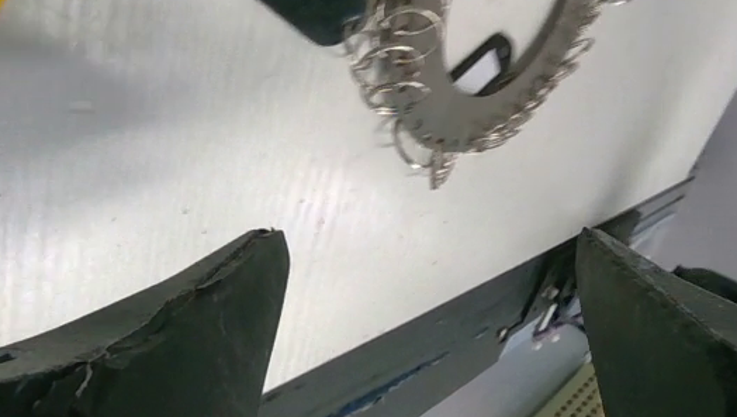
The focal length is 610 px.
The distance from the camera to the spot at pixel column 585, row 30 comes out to 0.34 m.
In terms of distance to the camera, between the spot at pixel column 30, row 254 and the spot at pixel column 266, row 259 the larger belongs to the spot at pixel column 30, row 254.
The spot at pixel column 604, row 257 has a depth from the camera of 0.12 m.
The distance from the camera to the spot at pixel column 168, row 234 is 0.21 m.
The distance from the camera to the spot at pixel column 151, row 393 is 0.09 m.
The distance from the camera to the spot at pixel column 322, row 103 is 0.22 m.
